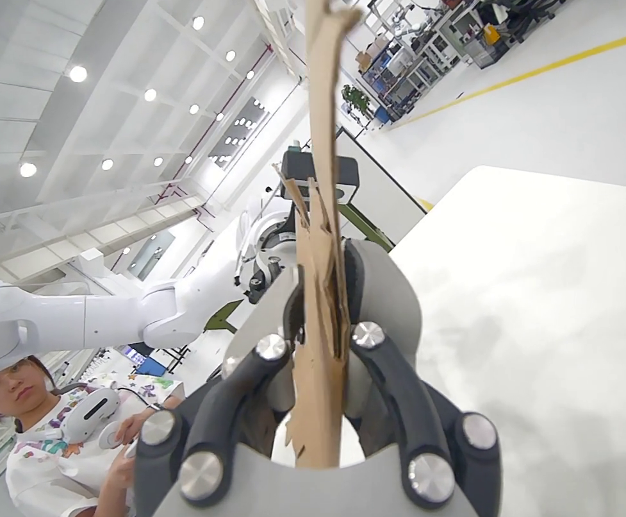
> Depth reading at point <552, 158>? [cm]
133
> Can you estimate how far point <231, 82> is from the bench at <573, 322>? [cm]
727
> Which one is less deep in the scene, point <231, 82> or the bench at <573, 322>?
bench at <573, 322>
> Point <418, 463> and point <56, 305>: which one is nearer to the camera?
point <418, 463>
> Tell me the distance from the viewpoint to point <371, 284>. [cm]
9
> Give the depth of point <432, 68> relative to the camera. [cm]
407
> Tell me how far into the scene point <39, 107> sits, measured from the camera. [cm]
410
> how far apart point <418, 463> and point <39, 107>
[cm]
587
